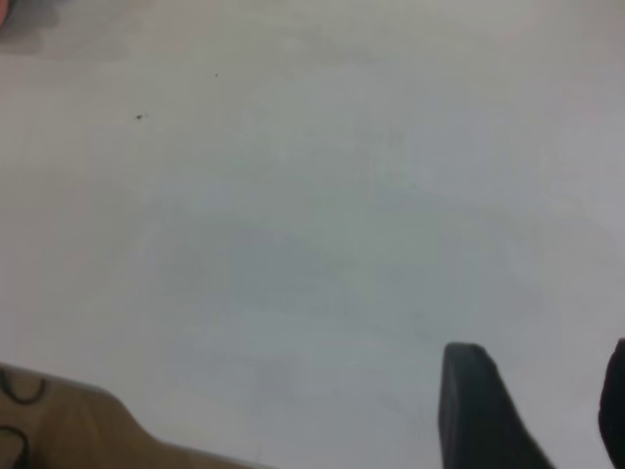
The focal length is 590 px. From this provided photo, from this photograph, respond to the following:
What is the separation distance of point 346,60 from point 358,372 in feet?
1.020

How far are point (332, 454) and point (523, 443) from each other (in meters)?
0.333

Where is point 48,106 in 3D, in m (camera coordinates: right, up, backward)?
(-0.240, 0.124, -0.556)

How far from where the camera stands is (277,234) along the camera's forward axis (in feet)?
1.592

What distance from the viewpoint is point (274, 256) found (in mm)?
475

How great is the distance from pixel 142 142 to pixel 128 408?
9.34 inches

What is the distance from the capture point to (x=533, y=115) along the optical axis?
1.783ft

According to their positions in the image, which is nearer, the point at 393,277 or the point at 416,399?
the point at 416,399

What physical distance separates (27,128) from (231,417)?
1.074 feet

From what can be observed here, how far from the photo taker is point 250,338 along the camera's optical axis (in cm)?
44.2

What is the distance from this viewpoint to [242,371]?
43.0 cm

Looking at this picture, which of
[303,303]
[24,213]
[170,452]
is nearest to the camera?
[170,452]

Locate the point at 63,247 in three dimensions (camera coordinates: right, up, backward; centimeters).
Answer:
(-19.6, -0.7, -48.2)

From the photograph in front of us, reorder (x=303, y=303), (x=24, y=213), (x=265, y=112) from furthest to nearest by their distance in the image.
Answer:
(x=265, y=112) → (x=24, y=213) → (x=303, y=303)

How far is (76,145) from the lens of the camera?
53.3cm

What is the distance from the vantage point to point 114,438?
1.342 feet

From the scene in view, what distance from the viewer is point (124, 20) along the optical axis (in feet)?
2.009

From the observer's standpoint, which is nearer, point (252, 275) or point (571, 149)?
point (252, 275)

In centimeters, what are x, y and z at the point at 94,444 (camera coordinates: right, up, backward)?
(-14.5, -13.9, -40.8)

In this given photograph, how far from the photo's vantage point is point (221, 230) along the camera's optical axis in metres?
0.488

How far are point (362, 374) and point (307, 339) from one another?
1.89 inches

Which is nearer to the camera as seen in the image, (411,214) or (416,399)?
(416,399)

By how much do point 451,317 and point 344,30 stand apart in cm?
31.7
